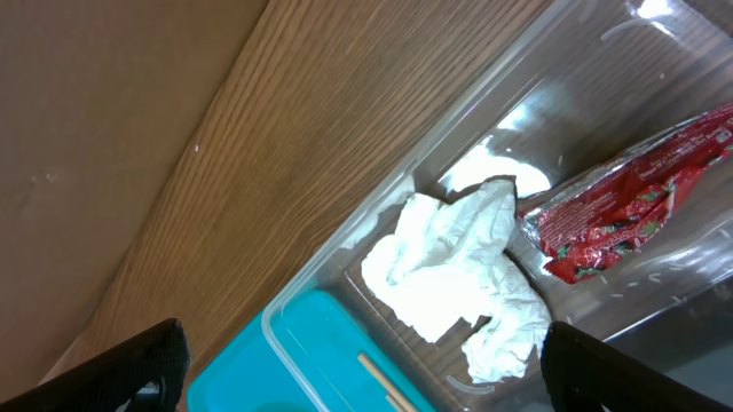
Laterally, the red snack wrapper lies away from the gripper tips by 0.142m to the right.
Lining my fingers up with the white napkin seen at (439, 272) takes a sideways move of 0.052m to the right.
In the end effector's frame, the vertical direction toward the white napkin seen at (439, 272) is down.
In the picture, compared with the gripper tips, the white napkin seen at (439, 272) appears higher.
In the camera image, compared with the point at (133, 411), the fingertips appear higher.
